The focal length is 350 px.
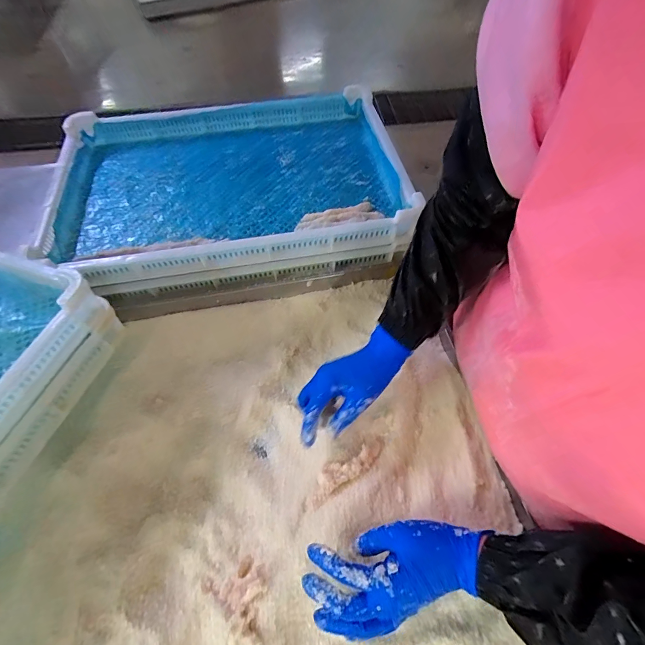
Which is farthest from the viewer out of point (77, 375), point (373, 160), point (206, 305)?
point (373, 160)

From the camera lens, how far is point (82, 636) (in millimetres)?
379

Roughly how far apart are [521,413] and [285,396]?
34.9 centimetres

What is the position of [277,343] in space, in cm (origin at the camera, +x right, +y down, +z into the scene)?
(-7.5, 3.6, 59.2)

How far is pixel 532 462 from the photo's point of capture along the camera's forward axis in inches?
11.90

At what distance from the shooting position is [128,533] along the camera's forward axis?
442 mm

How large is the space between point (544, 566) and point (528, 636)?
5.9cm

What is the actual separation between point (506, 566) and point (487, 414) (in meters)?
0.135

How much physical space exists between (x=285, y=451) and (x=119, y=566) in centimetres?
23.2

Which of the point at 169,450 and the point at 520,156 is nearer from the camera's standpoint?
the point at 520,156

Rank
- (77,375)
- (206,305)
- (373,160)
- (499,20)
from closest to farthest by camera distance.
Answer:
1. (499,20)
2. (77,375)
3. (206,305)
4. (373,160)

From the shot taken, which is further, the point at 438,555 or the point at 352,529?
the point at 352,529

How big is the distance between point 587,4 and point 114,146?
31.55 inches

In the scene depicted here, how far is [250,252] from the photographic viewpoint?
1.776 feet

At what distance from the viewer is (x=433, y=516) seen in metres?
0.412

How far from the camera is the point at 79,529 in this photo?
1.453ft

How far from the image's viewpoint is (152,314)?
1.895 ft

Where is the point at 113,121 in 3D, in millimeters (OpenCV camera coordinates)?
(-409, -394, 694)

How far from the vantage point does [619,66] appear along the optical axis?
0.163 metres

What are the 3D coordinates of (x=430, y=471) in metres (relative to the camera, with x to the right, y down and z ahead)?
(0.135, 0.186, 0.443)

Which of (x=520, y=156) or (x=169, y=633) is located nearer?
(x=520, y=156)

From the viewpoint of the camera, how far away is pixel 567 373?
219 mm

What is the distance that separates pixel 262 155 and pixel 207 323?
1.131ft
